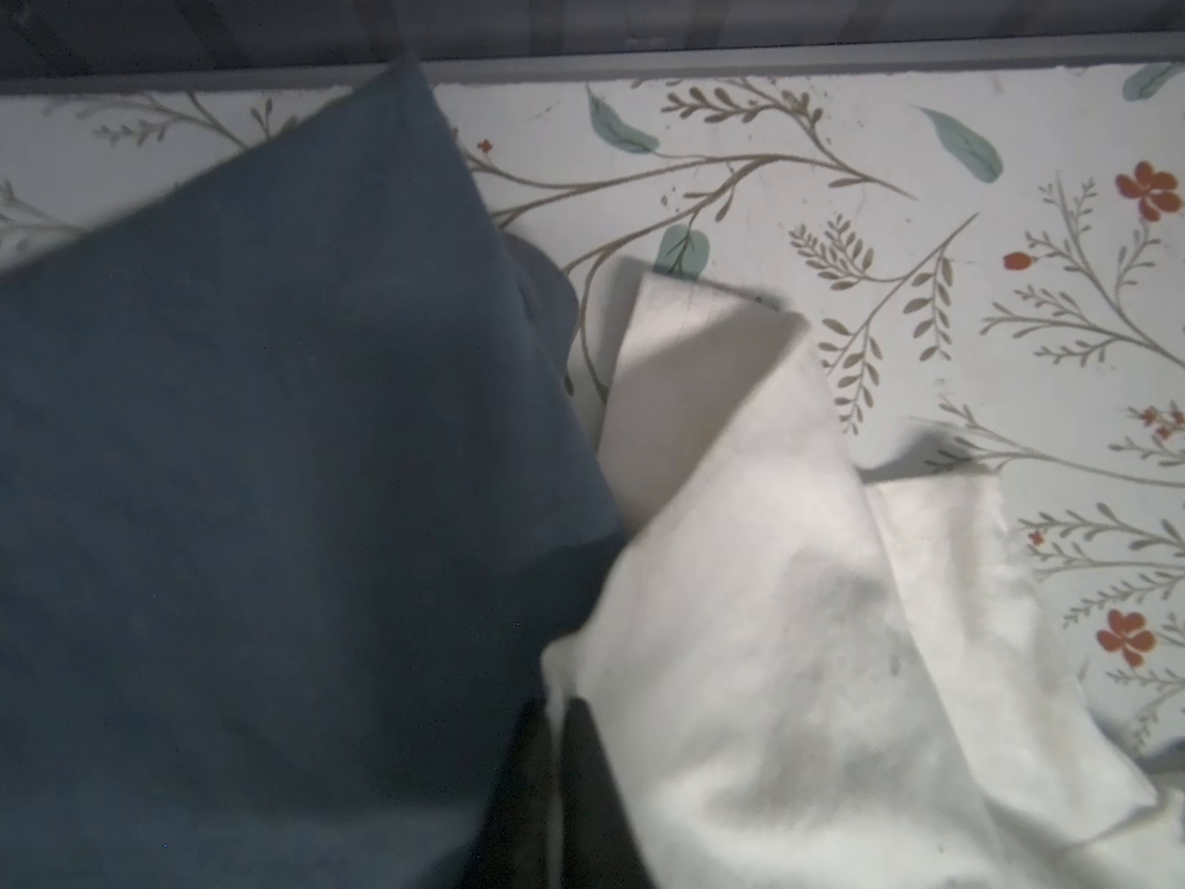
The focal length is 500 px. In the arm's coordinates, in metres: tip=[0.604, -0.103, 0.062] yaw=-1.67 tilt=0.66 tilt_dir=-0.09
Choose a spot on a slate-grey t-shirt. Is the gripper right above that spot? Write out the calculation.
Slate-grey t-shirt: at (189, 499)
Where the gripper would land: (550, 680)
Gap right in the picture ≈ -0.078 m
Gap up in the picture ≈ 0.043 m
Picture right, in the arm's axes = (cos(yaw), sin(yaw)) = (cos(-1.67), sin(-1.67)) = (-0.099, -0.995)
Picture up, in the arm's axes = (-sin(yaw), cos(yaw)) = (0.995, -0.099)
Move = gap right * picture right + gap up * picture up = -0.078 * (-0.099, -0.995) + 0.043 * (0.995, -0.099) = (0.051, 0.073) m
New position = tip + move = (0.604, -0.103) + (0.051, 0.073) = (0.655, -0.030) m
Distance to move = sqrt(0.051^2 + 0.073^2) = 0.089 m
Lined up (within 0.02 m)? 0.089 >= 0.02, so no
